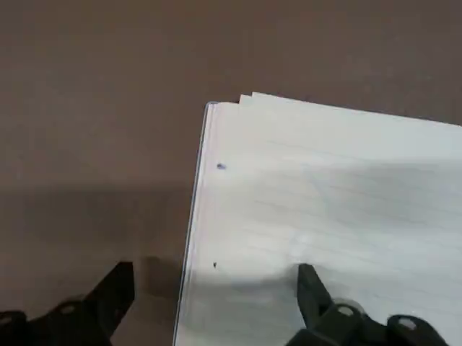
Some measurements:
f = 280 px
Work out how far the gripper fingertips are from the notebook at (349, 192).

8.1 cm.

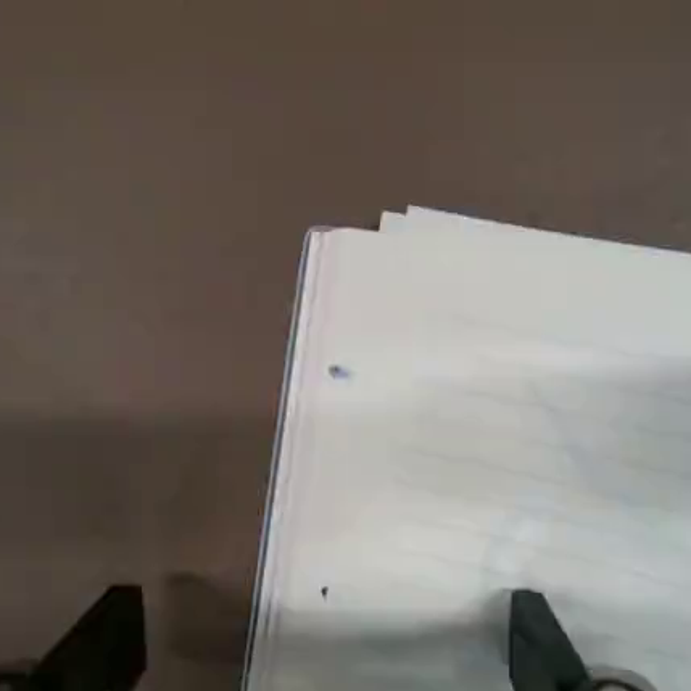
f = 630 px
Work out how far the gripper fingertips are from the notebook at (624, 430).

8.1 cm.

